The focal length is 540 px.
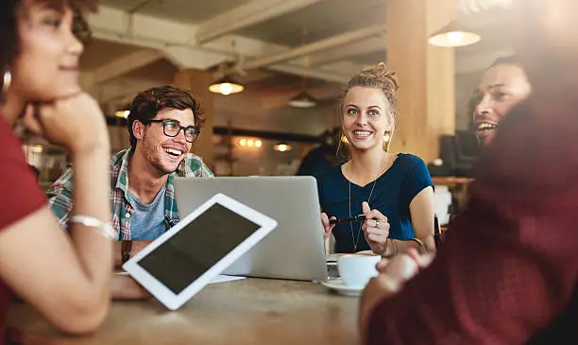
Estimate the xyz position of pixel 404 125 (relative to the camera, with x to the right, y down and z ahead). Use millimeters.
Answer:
(1111, -454, 5227)

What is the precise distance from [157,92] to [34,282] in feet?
5.24

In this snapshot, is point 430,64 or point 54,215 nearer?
point 54,215

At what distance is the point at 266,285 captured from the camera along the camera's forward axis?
149cm

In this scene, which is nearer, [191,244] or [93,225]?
[93,225]

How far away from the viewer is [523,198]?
711 mm

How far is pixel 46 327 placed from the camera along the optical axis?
42.2 inches

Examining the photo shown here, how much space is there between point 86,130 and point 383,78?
1800 mm

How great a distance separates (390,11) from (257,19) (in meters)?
2.04

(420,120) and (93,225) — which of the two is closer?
(93,225)

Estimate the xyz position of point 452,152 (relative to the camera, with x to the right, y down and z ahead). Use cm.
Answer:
(156, -19, 518)

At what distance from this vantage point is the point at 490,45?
819 cm

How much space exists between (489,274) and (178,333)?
60 cm

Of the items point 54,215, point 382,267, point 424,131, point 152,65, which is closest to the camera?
point 54,215

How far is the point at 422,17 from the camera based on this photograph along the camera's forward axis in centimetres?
517

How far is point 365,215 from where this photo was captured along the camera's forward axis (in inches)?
77.0

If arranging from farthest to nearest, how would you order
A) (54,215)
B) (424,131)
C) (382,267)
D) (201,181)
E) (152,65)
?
(152,65), (424,131), (201,181), (382,267), (54,215)

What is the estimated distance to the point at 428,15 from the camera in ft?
16.9

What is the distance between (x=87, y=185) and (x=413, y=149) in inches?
172

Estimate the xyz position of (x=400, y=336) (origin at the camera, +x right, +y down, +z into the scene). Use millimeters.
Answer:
(158, 231, 769)

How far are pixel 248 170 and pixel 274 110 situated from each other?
165 cm

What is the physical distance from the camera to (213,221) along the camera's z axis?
52.4 inches

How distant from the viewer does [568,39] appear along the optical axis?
2.40 ft
